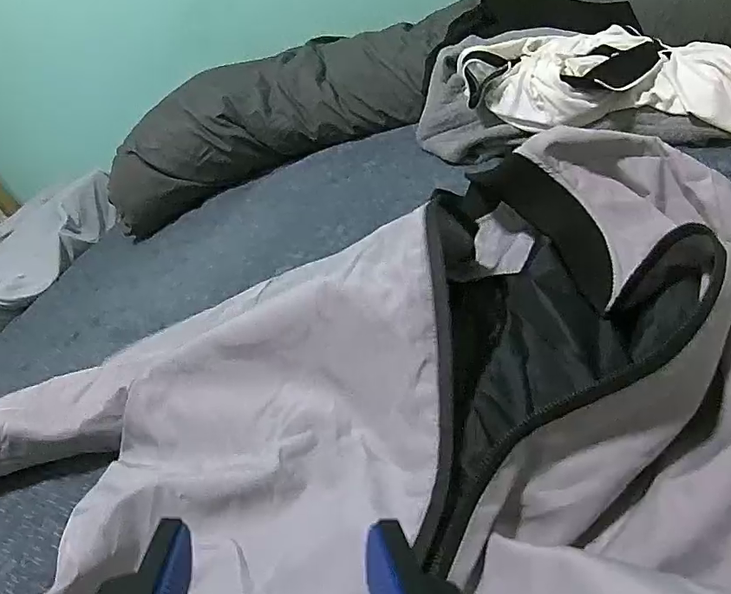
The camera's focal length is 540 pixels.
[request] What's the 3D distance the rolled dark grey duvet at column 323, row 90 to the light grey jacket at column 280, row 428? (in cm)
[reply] 68.2cm
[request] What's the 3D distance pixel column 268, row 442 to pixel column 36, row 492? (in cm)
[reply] 25.0cm
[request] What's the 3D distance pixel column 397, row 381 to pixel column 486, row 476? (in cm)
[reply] 10.6cm
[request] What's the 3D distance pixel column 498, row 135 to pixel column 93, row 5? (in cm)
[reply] 118.0cm
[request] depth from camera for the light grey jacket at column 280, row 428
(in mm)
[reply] 303mm
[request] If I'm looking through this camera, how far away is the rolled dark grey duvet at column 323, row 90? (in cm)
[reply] 83.8cm
